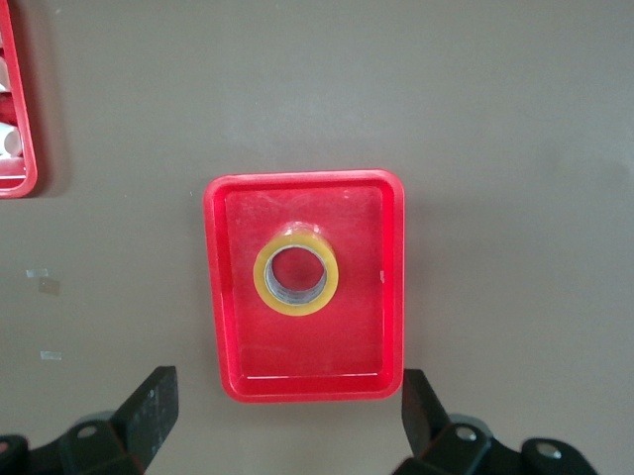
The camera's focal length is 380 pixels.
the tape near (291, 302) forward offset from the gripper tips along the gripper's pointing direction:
36cm
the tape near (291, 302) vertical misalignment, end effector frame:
down: 7cm
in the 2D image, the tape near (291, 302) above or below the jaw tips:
above
